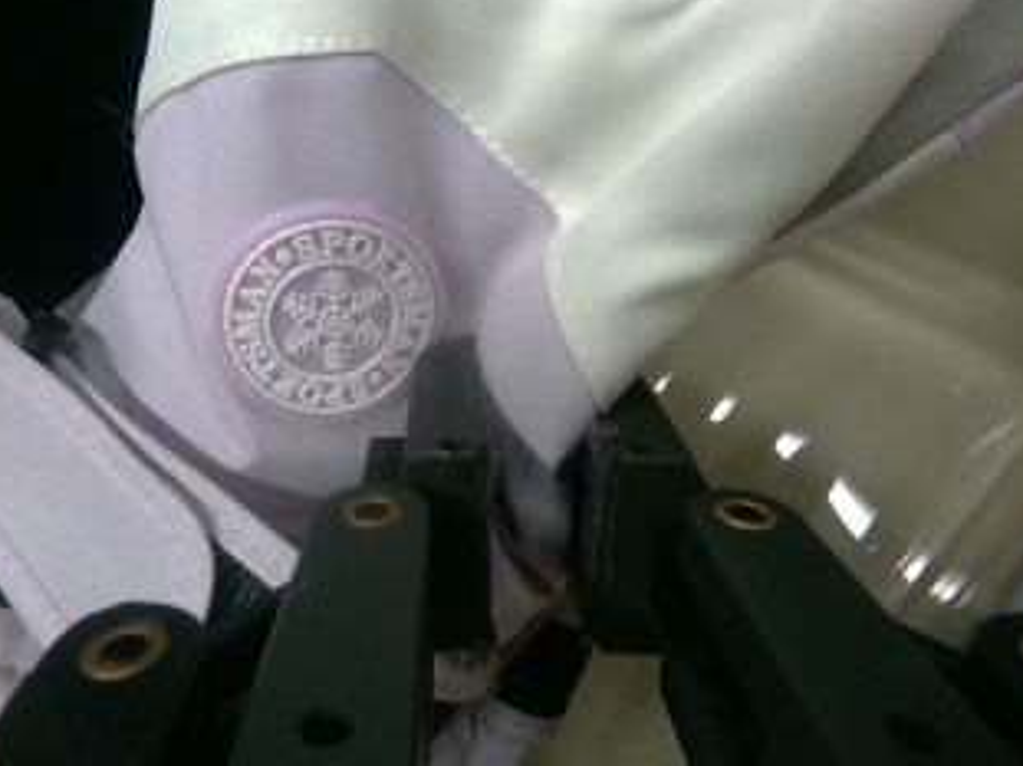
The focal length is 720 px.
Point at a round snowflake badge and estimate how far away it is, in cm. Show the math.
Position in the image: (327, 290)
Edge pixels: (225, 317), (432, 317)
Apparent size = 432 - 225 = 207 px
Actual size ≈ 2.6 cm
Depth = focal length * actual size / apparent size = 720 * 2.6 / 207 = 9.0 cm
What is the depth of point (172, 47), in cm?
8.8
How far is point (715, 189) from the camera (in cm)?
8.0
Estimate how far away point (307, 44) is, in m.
0.085
